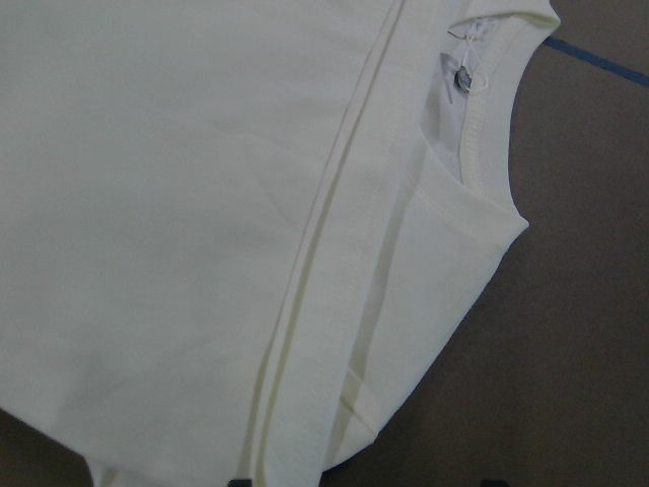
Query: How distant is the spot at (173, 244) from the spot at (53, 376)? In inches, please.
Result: The spot at (173, 244) lies at a distance from the spot at (53, 376) of about 2.7in.
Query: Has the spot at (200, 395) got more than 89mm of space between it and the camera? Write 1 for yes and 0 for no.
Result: 1
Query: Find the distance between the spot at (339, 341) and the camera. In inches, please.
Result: The spot at (339, 341) is at a depth of 7.9in.
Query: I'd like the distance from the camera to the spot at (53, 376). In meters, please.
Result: The spot at (53, 376) appears at a camera distance of 0.175m.
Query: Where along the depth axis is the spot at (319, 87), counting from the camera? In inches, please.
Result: From the lens, the spot at (319, 87) is about 10.2in away.
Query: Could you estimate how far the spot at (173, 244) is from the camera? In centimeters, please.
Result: The estimated depth of the spot at (173, 244) from the camera is 20.4cm.
